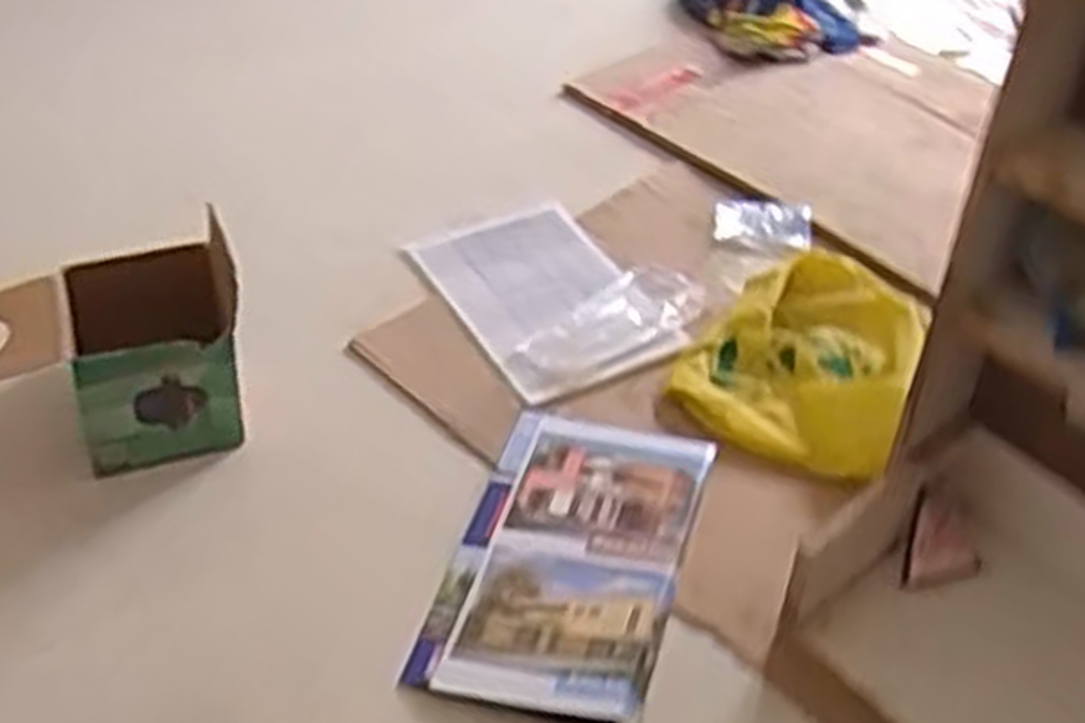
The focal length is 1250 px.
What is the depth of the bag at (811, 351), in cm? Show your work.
Edge pixels: (669, 370), (888, 461)
Physical size ~ 25.8 cm
Size in the image = sqrt((888 - 669)**2 + (461 - 370)**2) = 237 px
Distance from the camera = focal length * physical size / size in the image = 1250 * 25.8 / 237 = 136.1 cm
